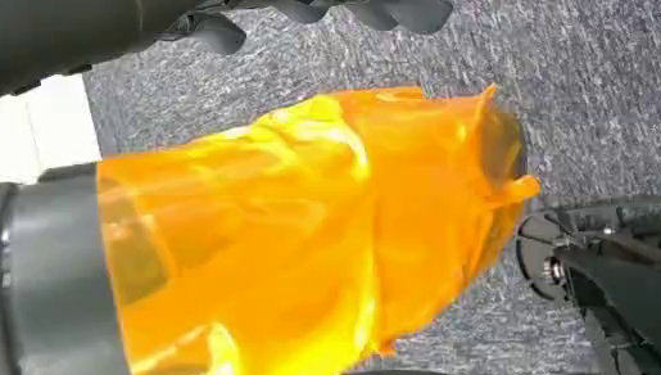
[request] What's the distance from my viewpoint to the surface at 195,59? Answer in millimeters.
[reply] 869 millimeters
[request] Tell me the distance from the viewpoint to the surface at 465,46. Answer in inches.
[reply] 23.9 inches
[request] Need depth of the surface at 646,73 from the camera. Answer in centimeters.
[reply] 50.9 centimeters
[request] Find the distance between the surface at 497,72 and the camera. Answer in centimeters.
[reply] 59.0 centimeters
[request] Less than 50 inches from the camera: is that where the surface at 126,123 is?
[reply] yes
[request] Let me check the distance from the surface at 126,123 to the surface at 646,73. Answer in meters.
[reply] 0.832 meters
